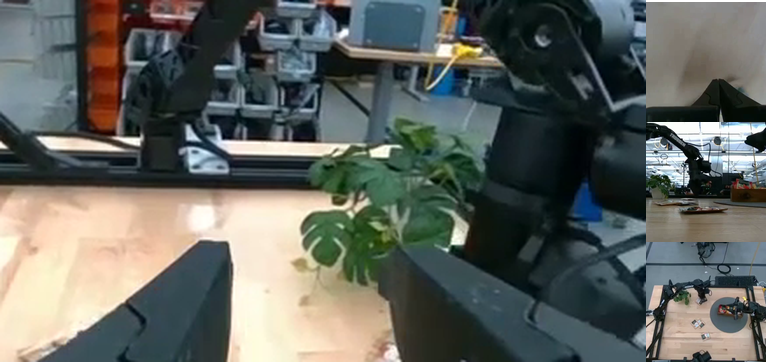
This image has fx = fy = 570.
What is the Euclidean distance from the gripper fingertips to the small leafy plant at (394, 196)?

42.4 cm

